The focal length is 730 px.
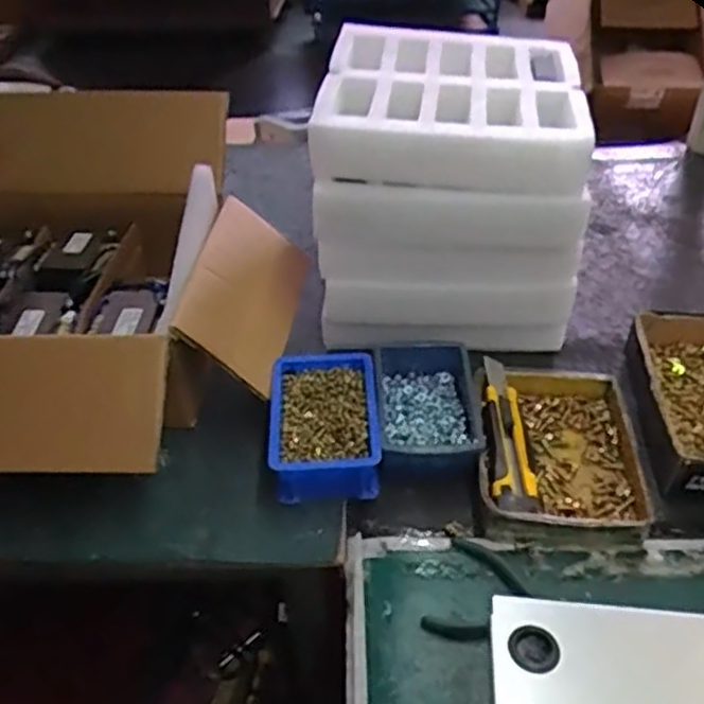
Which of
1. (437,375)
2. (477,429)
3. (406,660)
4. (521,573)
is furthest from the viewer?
(437,375)

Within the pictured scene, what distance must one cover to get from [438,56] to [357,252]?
10.29 inches

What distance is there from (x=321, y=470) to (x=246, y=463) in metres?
0.09

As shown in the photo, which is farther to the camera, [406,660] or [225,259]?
[225,259]

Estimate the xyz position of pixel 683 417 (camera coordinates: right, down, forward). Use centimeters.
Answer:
(32.2, 6.3, 71.2)

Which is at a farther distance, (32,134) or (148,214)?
(148,214)

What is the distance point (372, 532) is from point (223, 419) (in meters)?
0.20

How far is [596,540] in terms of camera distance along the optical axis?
0.62 meters

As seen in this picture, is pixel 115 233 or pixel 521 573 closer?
pixel 521 573

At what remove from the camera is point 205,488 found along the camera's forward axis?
0.68m

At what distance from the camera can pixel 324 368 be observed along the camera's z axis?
2.402 feet

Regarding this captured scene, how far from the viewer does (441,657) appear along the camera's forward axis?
0.55 metres

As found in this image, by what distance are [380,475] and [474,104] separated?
0.37 m

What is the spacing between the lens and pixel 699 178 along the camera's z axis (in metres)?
1.11

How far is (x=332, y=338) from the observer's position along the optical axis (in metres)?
0.81

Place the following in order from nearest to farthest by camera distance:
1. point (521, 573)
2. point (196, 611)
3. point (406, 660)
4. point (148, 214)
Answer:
point (406, 660)
point (521, 573)
point (148, 214)
point (196, 611)

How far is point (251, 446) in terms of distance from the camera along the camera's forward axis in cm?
70.0

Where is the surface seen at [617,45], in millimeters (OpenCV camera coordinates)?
(749, -866, 2063)

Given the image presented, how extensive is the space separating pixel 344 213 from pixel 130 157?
0.39 meters

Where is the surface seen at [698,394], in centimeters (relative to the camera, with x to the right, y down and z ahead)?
(35.0, 4.3, 74.0)

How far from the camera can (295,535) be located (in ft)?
2.10

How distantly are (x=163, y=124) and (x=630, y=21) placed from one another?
1596 mm

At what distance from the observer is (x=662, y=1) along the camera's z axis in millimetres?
2018
